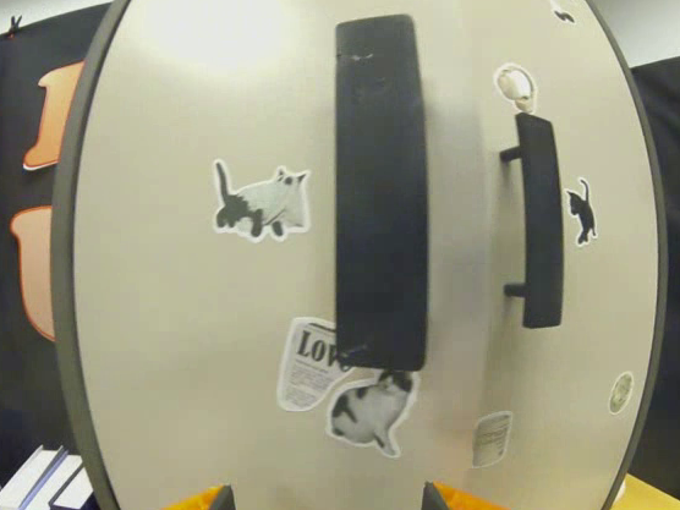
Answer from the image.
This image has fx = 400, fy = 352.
From where the picture was taken, the spot at x=29, y=477 is about 266mm away.
From the spot at x=31, y=279 to the spot at x=49, y=489 it is 543mm.
Between the spot at x=17, y=182 and the spot at x=553, y=255, the one more in the foreground is the spot at x=553, y=255.
distance from the spot at x=29, y=477 to the spot at x=546, y=323 is roughly 519mm
As the crow flies, the spot at x=17, y=182 to the spot at x=27, y=347 is 406mm.
The distance between the lens and the spot at x=49, y=489 is 254mm.
